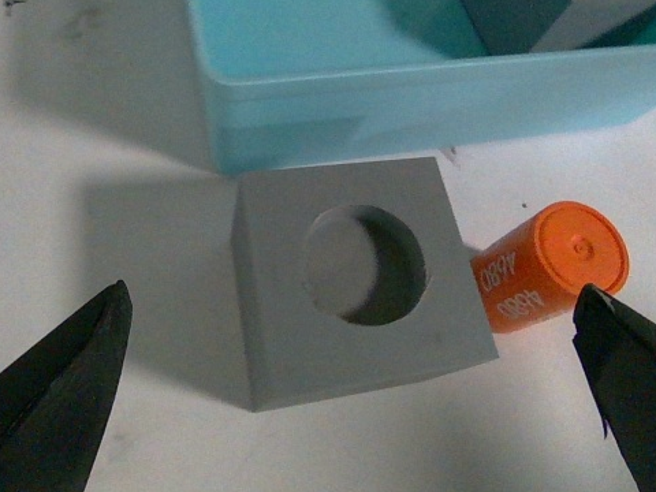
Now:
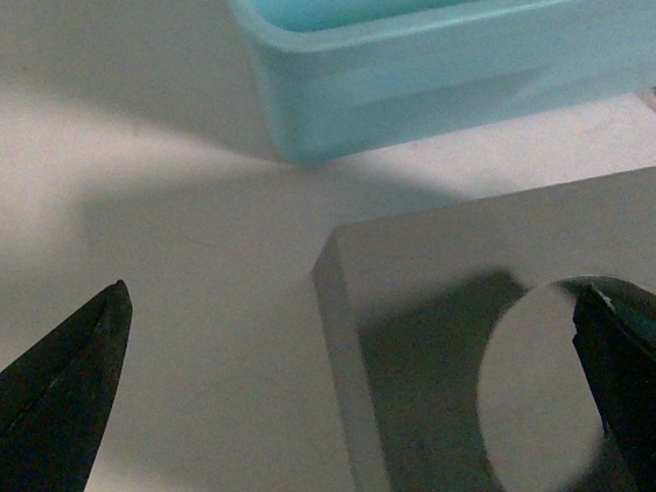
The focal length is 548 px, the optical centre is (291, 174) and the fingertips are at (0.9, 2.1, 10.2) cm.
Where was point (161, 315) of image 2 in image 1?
[132, 261]
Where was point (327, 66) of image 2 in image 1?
[243, 96]
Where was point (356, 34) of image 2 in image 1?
[261, 79]
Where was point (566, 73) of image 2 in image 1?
[382, 123]
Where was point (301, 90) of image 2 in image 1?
[228, 111]
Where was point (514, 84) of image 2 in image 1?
[352, 127]
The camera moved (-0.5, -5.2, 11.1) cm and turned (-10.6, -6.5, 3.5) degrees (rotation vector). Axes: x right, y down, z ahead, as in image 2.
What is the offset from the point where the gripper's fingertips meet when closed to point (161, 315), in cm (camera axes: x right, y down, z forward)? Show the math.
In image 1: (132, 261)
Lens distortion: small
Corrected for the turn = (132, 261) rotated by (10.6, 6.5, -3.5) degrees = (202, 165)
Shift in y = 165 − 315 = -150 px
Pixels from centre = 165 − 174 = -9 px
Depth = (focal length × move down − pixels from centre × move ahead) / shift = (548 × (-5.2) − (-9) × 11.1) / (-150) = (-2849.6 − (-99.9)) / (-150) = -2749.7 / (-150) = 18.3 cm
Right of the camera = (x − centre x) × depth / focal length = (161 − 291) × 18.3 / 548 = -4.3 cm
Down from the camera = (y − centre y) × depth / focal length = (315 − 174) × 18.3 / 548 = 4.7 cm
Offset = (right, down, depth) − fingertips = (-4.3, 4.7, 18.3) − (0.9, 2.1, 10.2) = (-5.2, 2.6, 8.1) cm
Is that point where the fingertips would close? no
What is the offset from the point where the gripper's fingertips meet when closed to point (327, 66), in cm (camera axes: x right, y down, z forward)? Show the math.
In image 1: (243, 96)
Lens distortion: small
Corrected for the turn = (243, 96) rotated by (10.6, 6.5, -3.5) degrees = (297, -10)
Shift in y = -10 − 66 = -76 px
Pixels from centre = -10 − 174 = -184 px
Depth = (focal length × move down − pixels from centre × move ahead) / shift = (548 × (-5.2) − (-184) × 11.1) / (-76) = (-2849.6 − (-2042.4)) / (-76) = -807.2 / (-76) = 10.6 cm
Right of the camera = (x − centre x) × depth / focal length = (327 − 291) × 10.6 / 548 = 0.7 cm
Down from the camera = (y − centre y) × depth / focal length = (66 − 174) × 10.6 / 548 = -2.1 cm
Offset = (right, down, depth) − fingertips = (0.7, -2.1, 10.6) − (0.9, 2.1, 10.2) = (-0.2, -4.2, 0.4) cm
Is that point where the fingertips would close? no
